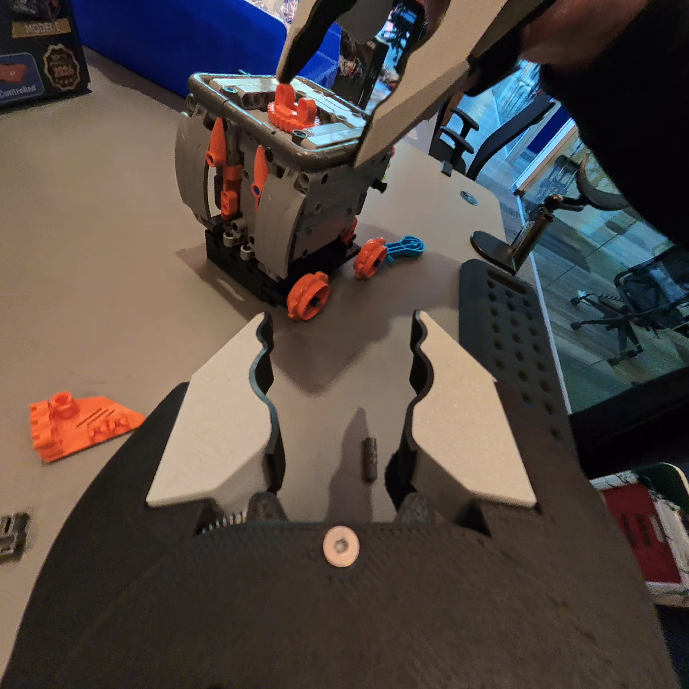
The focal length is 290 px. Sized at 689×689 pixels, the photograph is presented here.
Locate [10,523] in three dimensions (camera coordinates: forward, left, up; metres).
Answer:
(0.113, 0.129, -0.069)

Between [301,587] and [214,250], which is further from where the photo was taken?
[214,250]

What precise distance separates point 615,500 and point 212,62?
497mm

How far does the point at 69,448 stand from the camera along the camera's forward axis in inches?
5.20

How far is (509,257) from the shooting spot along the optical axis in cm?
39.9

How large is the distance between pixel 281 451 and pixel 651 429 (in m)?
0.275

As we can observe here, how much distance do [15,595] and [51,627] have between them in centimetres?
11.3

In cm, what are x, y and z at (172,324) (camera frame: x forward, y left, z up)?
(18.3, 10.7, 1.3)

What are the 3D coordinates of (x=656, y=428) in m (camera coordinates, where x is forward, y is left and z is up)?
(0.211, -0.223, -0.059)

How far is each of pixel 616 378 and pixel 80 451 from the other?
118.79 inches

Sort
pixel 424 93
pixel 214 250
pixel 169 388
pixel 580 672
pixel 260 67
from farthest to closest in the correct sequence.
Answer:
pixel 260 67 → pixel 214 250 → pixel 169 388 → pixel 424 93 → pixel 580 672

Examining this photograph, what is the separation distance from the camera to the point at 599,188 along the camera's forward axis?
50.2cm

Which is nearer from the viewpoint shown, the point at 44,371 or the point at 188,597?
the point at 188,597

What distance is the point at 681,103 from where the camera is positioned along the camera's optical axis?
0.592 ft

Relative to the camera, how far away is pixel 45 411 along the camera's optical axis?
0.426ft

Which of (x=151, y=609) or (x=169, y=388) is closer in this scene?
(x=151, y=609)

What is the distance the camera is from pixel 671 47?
170 mm

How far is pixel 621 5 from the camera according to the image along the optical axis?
15.5cm

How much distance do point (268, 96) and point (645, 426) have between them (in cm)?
33.2

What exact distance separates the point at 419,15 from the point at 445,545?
2804mm

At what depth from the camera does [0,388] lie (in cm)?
13.6

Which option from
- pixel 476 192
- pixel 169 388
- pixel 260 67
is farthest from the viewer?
pixel 476 192

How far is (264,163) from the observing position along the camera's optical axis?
150 millimetres
